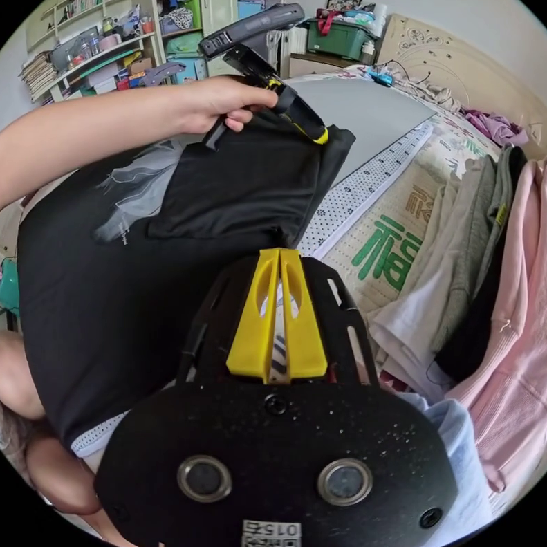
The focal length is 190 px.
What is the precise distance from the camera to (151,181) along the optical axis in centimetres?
24.1

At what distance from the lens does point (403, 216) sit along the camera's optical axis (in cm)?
23.3

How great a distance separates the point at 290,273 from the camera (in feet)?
0.338

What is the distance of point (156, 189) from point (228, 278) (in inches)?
9.21

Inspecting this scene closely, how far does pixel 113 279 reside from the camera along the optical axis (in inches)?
6.59

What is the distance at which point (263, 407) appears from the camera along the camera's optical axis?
0.155ft

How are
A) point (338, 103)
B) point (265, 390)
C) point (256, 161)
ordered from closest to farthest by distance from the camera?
point (265, 390) < point (256, 161) < point (338, 103)

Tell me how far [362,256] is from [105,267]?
0.293 metres

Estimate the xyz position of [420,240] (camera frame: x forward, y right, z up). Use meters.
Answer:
(0.218, 0.199, 0.041)

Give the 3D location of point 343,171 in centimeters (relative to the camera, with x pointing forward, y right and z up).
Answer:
(26.0, 10.7, 15.4)

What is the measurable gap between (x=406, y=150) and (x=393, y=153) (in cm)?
5.9

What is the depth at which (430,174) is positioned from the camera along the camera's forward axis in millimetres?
279

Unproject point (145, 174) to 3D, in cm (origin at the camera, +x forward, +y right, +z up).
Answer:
(24.8, -20.7, 15.3)

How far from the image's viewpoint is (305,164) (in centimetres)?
24.6

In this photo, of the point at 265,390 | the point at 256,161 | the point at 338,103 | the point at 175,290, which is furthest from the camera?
the point at 338,103

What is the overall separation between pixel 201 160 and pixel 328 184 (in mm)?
193

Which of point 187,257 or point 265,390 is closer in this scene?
point 265,390

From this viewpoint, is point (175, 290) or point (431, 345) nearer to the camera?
point (431, 345)

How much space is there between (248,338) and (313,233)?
167mm

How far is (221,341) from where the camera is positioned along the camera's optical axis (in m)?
0.069

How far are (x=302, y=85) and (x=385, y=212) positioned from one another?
0.629 metres

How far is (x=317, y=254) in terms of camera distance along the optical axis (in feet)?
0.670

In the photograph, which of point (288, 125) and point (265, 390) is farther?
point (288, 125)
